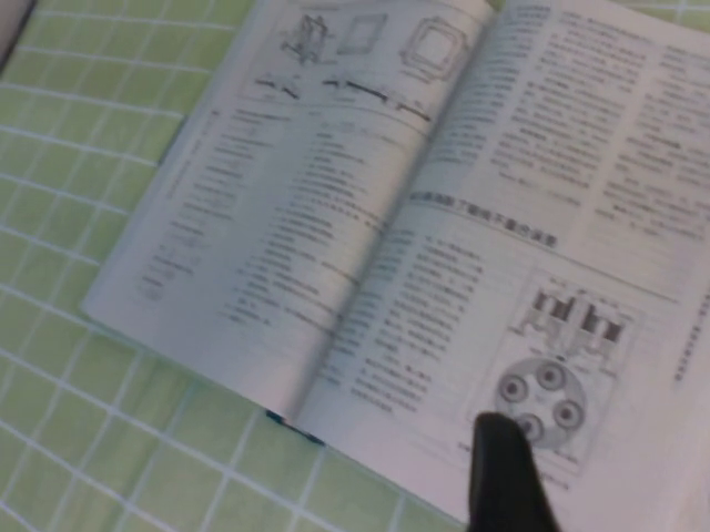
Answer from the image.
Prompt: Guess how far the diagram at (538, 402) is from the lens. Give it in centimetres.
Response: 29 centimetres

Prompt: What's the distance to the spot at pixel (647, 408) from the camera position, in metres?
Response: 0.28 metres

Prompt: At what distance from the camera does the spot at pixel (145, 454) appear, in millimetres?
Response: 380 millimetres

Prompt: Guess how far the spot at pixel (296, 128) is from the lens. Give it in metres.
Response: 0.41 metres

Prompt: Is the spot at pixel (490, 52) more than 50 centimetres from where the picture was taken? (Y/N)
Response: N

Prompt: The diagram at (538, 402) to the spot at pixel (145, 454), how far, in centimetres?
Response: 22 centimetres

